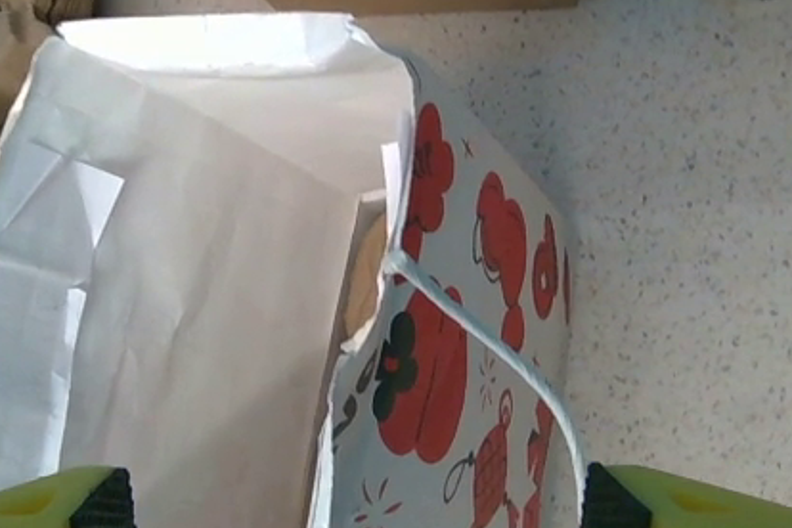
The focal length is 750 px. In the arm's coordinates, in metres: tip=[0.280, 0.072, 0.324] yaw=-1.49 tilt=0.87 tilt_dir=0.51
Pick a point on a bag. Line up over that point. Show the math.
Bag: at (192, 178)
Spot straight below the gripper: (643, 470)
Offset right in the image ≈ -0.137 m
Offset up in the image ≈ 0.114 m
Image right, in the arm's axes = (cos(yaw), sin(yaw)) = (cos(-1.49), sin(-1.49)) = (0.081, -0.997)
Image up, in the arm's axes = (-sin(yaw), cos(yaw)) = (0.997, 0.081)
Move = offset right × image right + offset up × image up = -0.137 × (0.081, -0.997) + 0.114 × (0.997, 0.081) = (0.103, 0.146) m
New position = tip + move = (0.280, 0.072) + (0.103, 0.146) = (0.383, 0.218) m
Distance to move = √(0.103² + 0.146²) = 0.179 m
Lined up before the move (within 0.02 m)? 0.179 ≥ 0.02, so no
